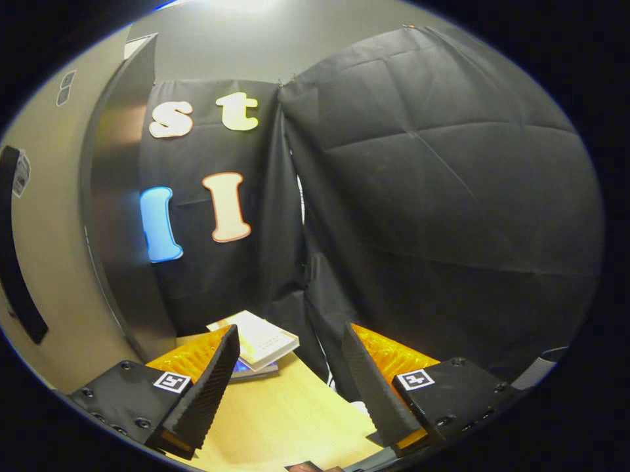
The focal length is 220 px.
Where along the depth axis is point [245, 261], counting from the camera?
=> 82.1 cm
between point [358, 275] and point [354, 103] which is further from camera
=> point [358, 275]
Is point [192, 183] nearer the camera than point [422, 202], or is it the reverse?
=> point [422, 202]
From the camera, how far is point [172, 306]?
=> 60.9 cm
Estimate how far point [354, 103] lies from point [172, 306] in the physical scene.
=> 104.4 cm
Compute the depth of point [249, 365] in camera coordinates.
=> 42.5 cm
